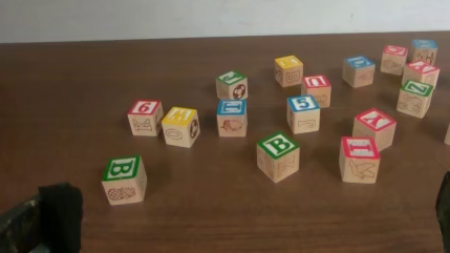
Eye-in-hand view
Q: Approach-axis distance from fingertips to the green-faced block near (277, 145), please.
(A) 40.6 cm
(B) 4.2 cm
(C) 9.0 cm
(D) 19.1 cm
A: (D) 19.1 cm
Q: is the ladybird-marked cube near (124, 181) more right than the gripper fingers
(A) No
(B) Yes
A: (A) No
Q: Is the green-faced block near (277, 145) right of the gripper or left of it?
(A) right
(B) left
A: (A) right
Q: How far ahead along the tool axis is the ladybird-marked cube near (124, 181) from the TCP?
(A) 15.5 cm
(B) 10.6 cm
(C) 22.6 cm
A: (A) 15.5 cm
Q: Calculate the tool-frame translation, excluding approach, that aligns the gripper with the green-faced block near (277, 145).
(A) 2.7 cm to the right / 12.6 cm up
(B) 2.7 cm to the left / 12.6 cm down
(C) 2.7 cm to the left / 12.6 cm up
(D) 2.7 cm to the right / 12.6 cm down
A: (D) 2.7 cm to the right / 12.6 cm down
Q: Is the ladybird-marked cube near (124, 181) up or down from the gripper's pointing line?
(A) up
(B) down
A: (B) down
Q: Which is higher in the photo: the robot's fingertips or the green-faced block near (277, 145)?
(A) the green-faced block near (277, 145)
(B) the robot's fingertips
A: (A) the green-faced block near (277, 145)
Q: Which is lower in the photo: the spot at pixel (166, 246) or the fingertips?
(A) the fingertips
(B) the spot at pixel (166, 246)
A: (B) the spot at pixel (166, 246)
